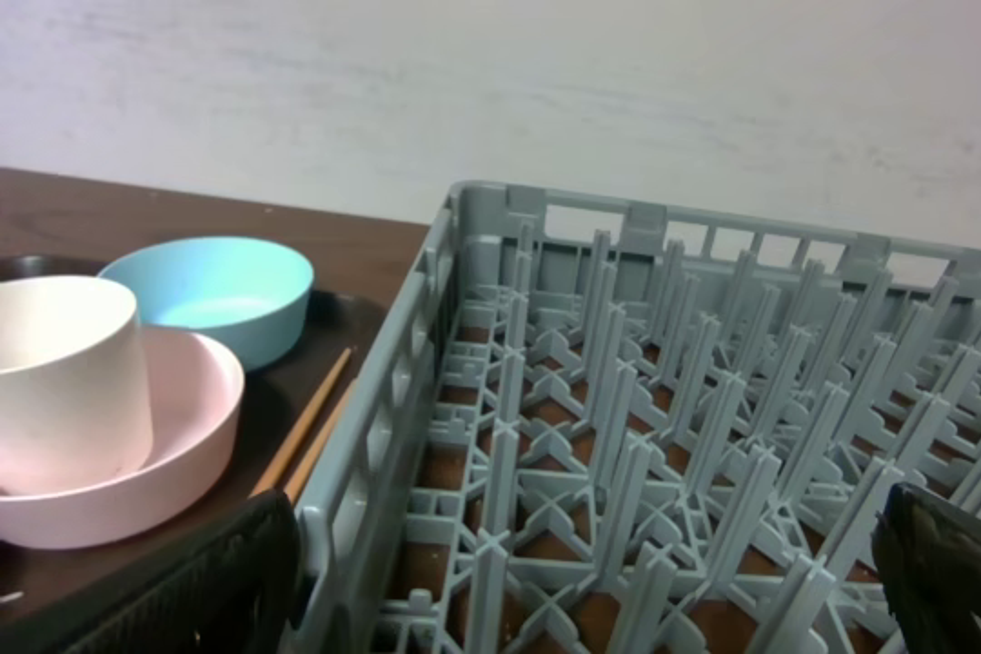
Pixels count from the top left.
| left or right the white cup at (66,380) | Left |
| jaw tip to the light-blue bowl at (208,289) distance | 40.8 cm |
